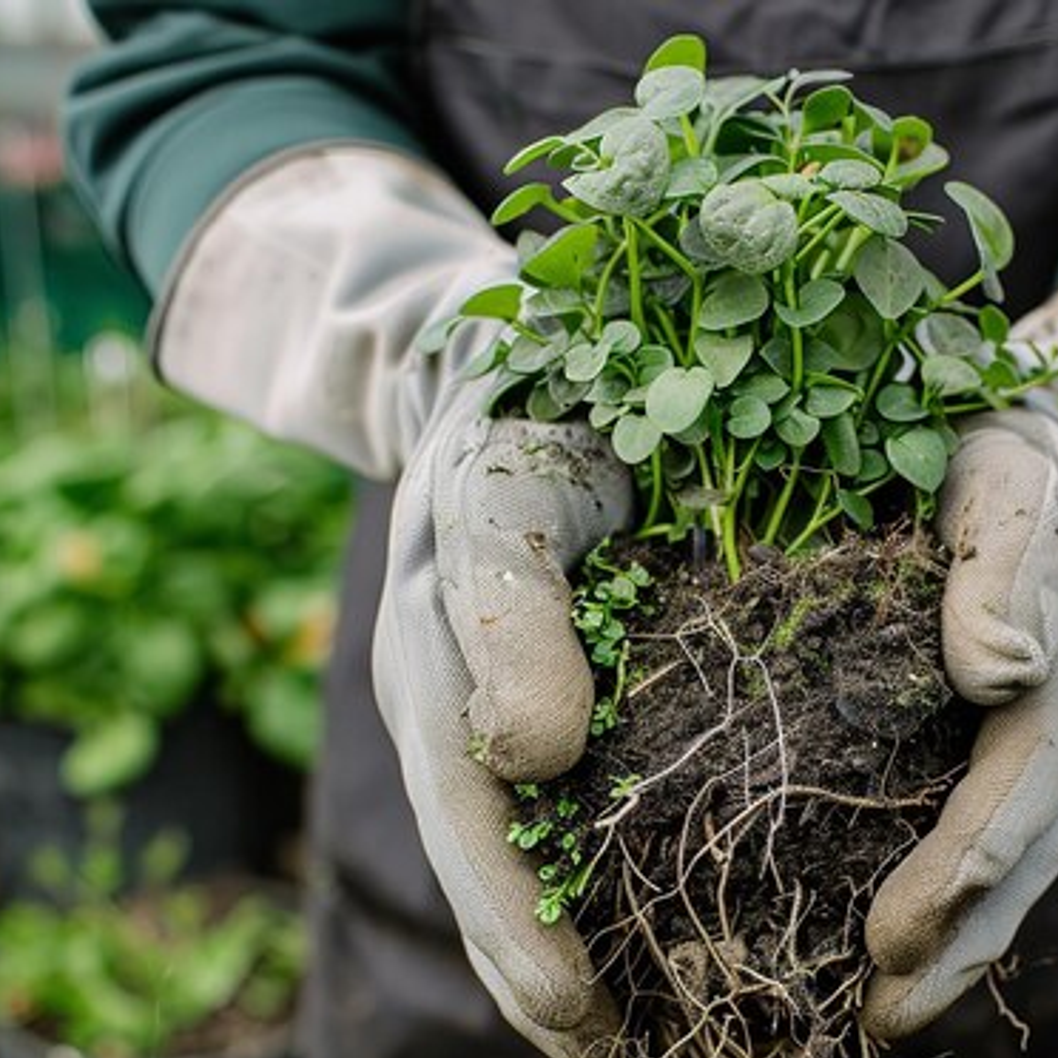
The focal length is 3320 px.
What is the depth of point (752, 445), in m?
0.877
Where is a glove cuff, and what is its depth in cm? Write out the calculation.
Location: (328, 300)
Edges: (186, 391), (473, 209)
Size in pixels = √((473 − 186)² + (391 − 209)²) = 340 px
Physical size ≈ 10.2 cm
Depth = focal length × physical size ÷ size in pixels = 3320 × 10.2 ÷ 340 = 99.6 cm
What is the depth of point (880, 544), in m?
0.870
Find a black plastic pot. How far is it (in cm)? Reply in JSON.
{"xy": [155, 806], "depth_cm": 168.2}
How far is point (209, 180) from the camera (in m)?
1.014
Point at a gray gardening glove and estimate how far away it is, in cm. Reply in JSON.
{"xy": [453, 530], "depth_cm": 84.5}
